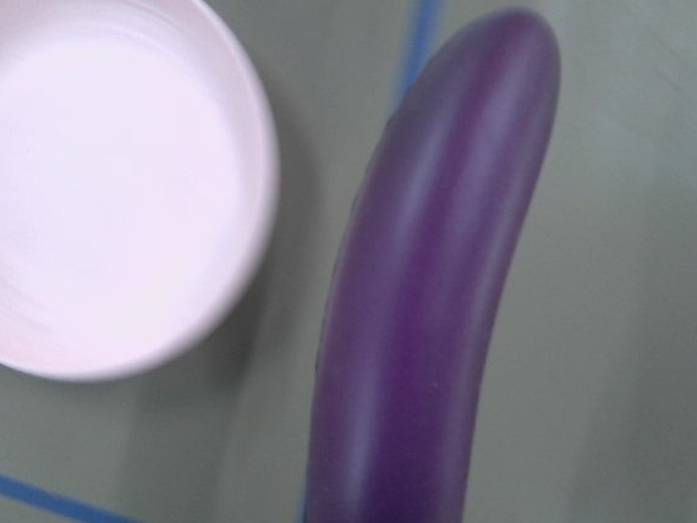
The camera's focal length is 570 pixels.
- the eggplant at x=424, y=335 depth (from camera): 8.7 centimeters
- the spot at pixel x=111, y=363 depth (from camera): 26.9 centimeters
- the spot at pixel x=530, y=159 depth (from camera): 9.4 centimeters
- the spot at pixel x=9, y=221 depth (from camera): 28.2 centimeters
- the spot at pixel x=169, y=106 depth (from camera): 27.9 centimeters
- the spot at pixel x=446, y=518 depth (from camera): 9.1 centimeters
- camera range to the spot at pixel x=163, y=213: 27.9 centimeters
- the spot at pixel x=94, y=508 distance from viewpoint: 28.1 centimeters
